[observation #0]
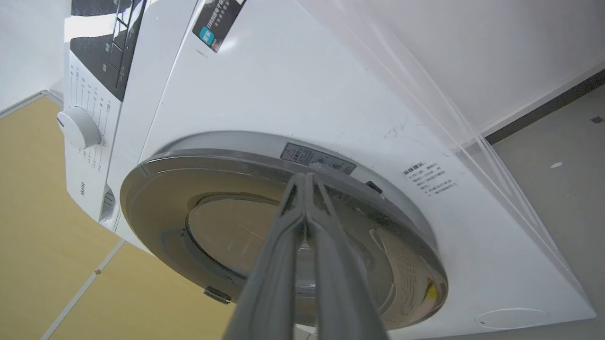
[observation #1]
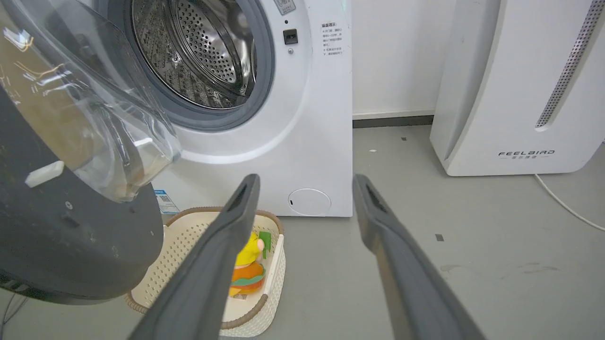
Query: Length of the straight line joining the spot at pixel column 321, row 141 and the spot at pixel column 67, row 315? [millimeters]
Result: 779
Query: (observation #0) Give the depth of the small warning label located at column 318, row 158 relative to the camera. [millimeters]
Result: 234
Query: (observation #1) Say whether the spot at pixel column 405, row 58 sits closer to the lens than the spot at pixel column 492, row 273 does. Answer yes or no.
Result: No
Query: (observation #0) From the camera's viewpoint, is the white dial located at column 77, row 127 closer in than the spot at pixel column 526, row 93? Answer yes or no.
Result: Yes
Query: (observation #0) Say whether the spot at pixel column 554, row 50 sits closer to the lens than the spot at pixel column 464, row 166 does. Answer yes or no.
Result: No
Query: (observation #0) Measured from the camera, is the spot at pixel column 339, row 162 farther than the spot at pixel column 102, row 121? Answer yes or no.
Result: No
